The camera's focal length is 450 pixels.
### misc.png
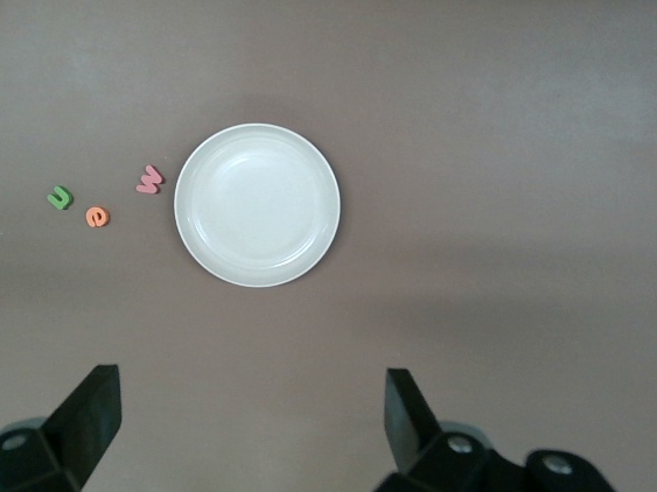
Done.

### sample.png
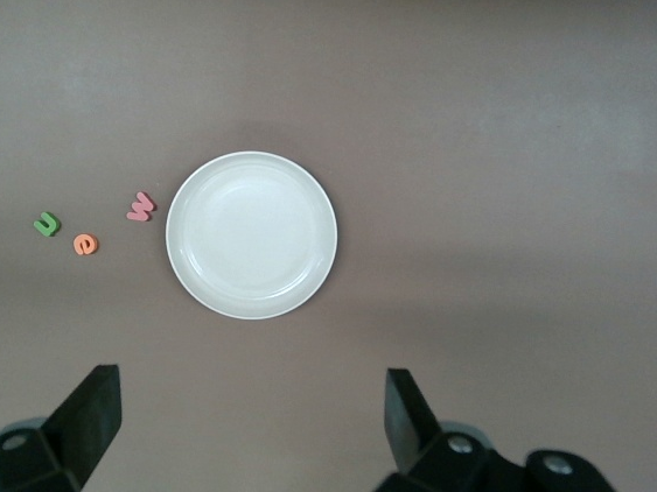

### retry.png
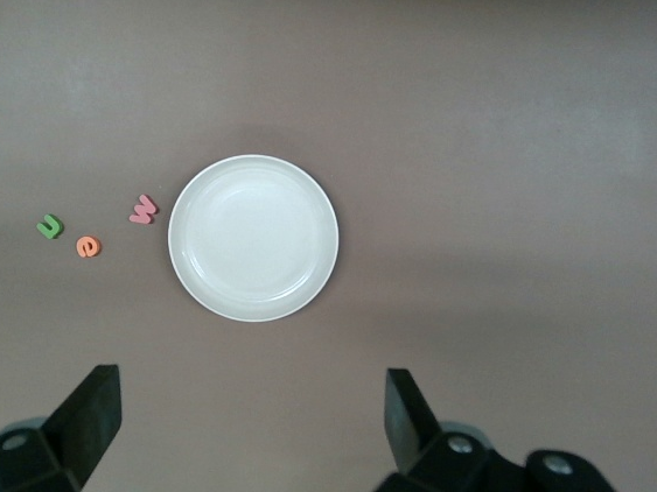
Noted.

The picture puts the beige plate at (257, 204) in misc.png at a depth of 56.0 cm.
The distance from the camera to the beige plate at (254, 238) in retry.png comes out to 54.7 cm.
